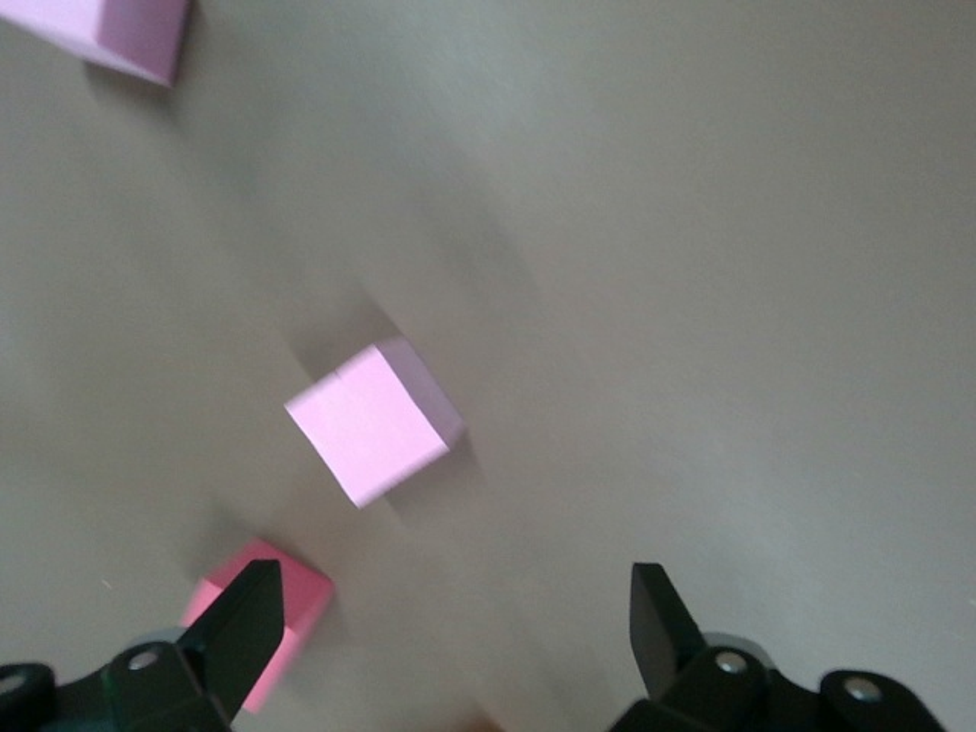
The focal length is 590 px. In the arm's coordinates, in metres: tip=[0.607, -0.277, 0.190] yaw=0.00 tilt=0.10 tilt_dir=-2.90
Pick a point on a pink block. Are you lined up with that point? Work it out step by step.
Pink block: at (377, 418)
Where the gripper would land: (506, 439)
Gap right in the picture ≈ -0.062 m
Gap up in the picture ≈ 0.024 m
Picture right, in the arm's axes = (cos(yaw), sin(yaw)) = (cos(0.00), sin(0.00)) = (1.000, 0.000)
Picture up, in the arm's axes = (-sin(yaw), cos(yaw)) = (0.000, 1.000)
Move = gap right × picture right + gap up × picture up = -0.062 × (1.000, 0.000) + 0.024 × (0.000, 1.000) = (-0.062, 0.024) m
New position = tip + move = (0.607, -0.277) + (-0.062, 0.024) = (0.545, -0.253) m
Distance to move = √((-0.062)² + 0.024²) = 0.066 m
Lined up (within 0.02 m)? 0.066 ≥ 0.02, so no
